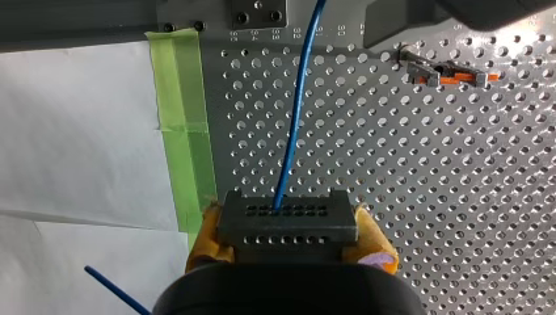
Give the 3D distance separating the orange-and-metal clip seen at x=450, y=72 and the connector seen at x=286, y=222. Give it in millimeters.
154 mm.
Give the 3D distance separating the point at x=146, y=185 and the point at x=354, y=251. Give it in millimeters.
363 mm.
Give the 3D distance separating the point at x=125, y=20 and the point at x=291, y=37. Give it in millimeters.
163 mm.
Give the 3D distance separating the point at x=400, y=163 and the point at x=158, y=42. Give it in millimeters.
265 mm.
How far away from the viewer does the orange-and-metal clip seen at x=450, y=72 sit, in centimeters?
22.1 cm.
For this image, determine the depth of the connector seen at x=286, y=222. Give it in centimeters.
12.0 cm.
